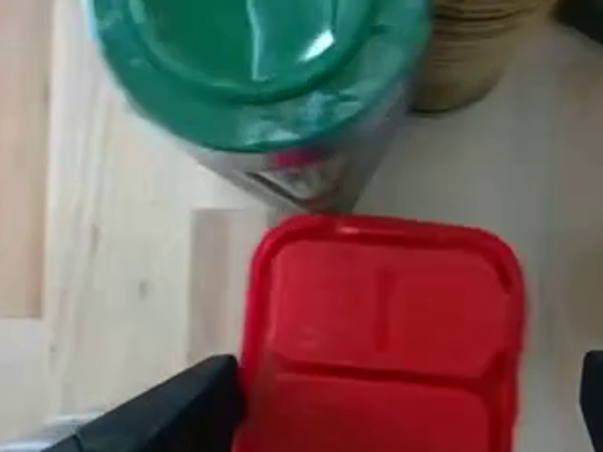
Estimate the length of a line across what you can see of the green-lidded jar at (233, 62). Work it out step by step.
Physical size ≈ 3.9 cm
Opposite edges: (106, 62), (416, 62)
Size in the image = 416 − 106 = 310 px
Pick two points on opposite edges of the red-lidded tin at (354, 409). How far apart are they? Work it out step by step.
Physical size ≈ 4.5 cm
Opposite edges: (243, 398), (514, 425)
Size in the image = √((514 − 243)² + (425 − 398)²) = 272 px
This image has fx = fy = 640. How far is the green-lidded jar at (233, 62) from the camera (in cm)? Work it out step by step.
Distance from the camera = focal length × physical size / size in the image = 640 × 3.9 / 310 = 8.1 cm
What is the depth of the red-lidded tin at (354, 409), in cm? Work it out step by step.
Distance from the camera = focal length × physical size / size in the image = 640 × 4.5 / 272 = 10.6 cm
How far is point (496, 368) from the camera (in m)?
0.103
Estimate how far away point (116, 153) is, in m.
0.188
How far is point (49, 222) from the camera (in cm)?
18.8
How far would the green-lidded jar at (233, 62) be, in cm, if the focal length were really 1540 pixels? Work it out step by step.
Distance from the camera = focal length × physical size / size in the image = 1540 × 3.9 / 310 = 19.4 cm
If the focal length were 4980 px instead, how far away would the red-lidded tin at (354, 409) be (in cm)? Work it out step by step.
Distance from the camera = focal length × physical size / size in the image = 4980 × 4.5 / 272 = 82.4 cm
